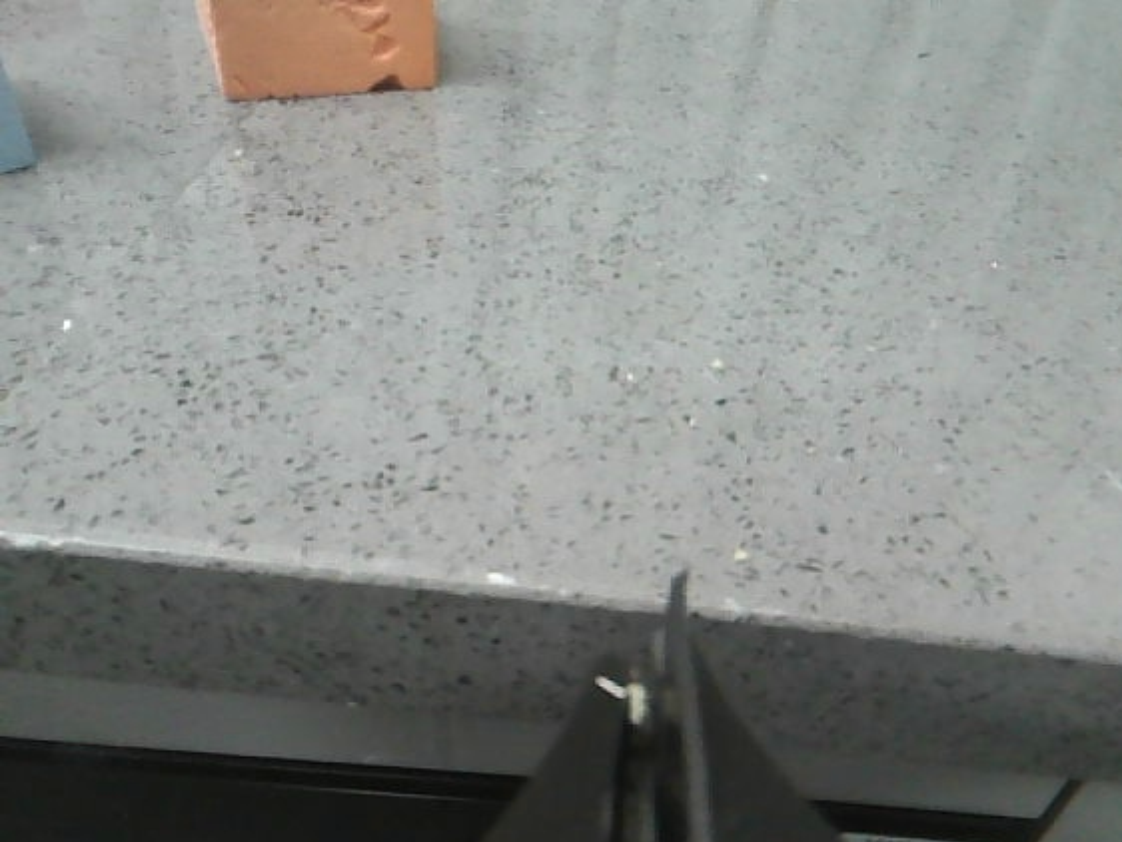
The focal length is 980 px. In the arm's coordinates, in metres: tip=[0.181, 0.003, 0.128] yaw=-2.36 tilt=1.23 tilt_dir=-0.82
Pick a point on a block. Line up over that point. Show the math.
Block: at (276, 48)
Going straight down, the gripper lands at: (644, 837)
Offset right in the image ≈ -0.103 m
Offset up in the image ≈ 0.224 m
Image right, in the arm's axes = (cos(yaw), sin(yaw)) = (cos(-2.36), sin(-2.36)) = (-0.710, -0.704)
Image up, in the arm's axes = (-sin(yaw), cos(yaw)) = (0.704, -0.710)
Move = offset right × image right + offset up × image up = -0.103 × (-0.710, -0.704) + 0.224 × (0.704, -0.710) = (0.231, -0.087) m
Goal = tip + move = (0.181, 0.003) + (0.231, -0.087) = (0.412, -0.084) m
Distance to move = √(0.231² + (-0.087)²) = 0.247 m
Already lined up (within 0.02 m)? 0.247 ≥ 0.02, so no
